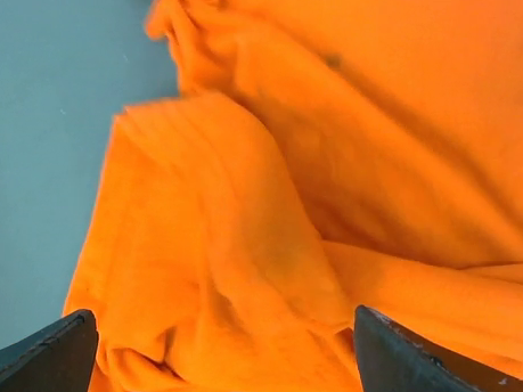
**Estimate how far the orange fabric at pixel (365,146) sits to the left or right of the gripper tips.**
Maybe 6.4cm right.

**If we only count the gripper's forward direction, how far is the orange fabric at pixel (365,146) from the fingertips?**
Approximately 8.9cm.

